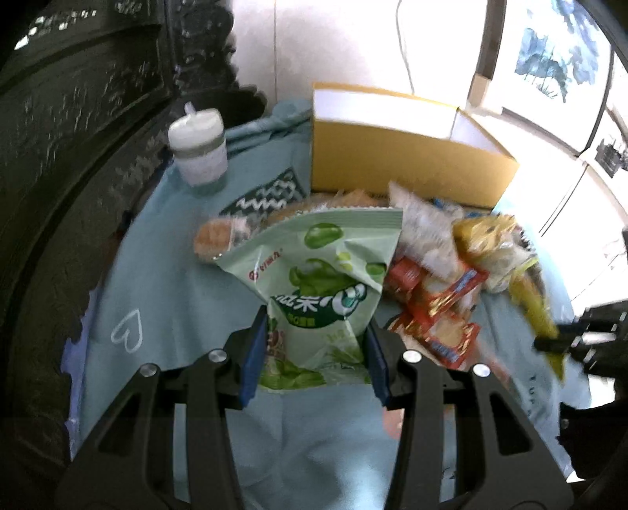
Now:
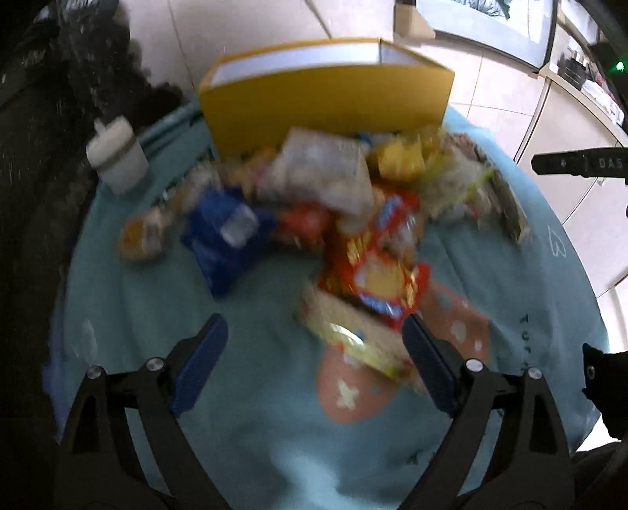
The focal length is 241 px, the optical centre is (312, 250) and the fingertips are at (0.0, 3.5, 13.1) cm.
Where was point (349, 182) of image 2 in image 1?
[444, 252]
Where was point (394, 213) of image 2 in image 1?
[467, 283]
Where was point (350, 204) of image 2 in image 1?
[441, 270]
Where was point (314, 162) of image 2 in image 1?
[422, 228]
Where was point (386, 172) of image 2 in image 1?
[472, 249]
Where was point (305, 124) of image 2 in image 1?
[397, 180]
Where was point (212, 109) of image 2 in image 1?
[318, 140]
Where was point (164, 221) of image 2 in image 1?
[252, 232]
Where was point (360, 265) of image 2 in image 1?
[436, 319]
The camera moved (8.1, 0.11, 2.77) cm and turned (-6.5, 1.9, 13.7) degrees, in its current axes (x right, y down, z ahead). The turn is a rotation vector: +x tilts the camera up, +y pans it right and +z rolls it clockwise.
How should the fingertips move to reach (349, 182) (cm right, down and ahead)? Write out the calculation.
Same point in image 1: (444, 252)
Lens distortion: too large to triangulate
Depth ≈ 17.1 cm
Right of the camera ≈ 2.7 cm
Down from the camera ≈ -5.0 cm
From the fingertips = (right, down, depth) - fingertips = (2.7, -5.0, 17.1) - (0.0, 3.5, 13.1) = (2.7, -8.5, 4.0) cm
Between the fingers? no
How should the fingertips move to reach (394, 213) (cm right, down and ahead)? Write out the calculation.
Same point in image 1: (467, 283)
Lens distortion: too large to triangulate
Depth ≈ 17.2 cm
Right of the camera ≈ 6.1 cm
Down from the camera ≈ -2.7 cm
From the fingertips = (right, down, depth) - fingertips = (6.1, -2.7, 17.2) - (0.0, 3.5, 13.1) = (6.1, -6.2, 4.1) cm
Between the fingers? no
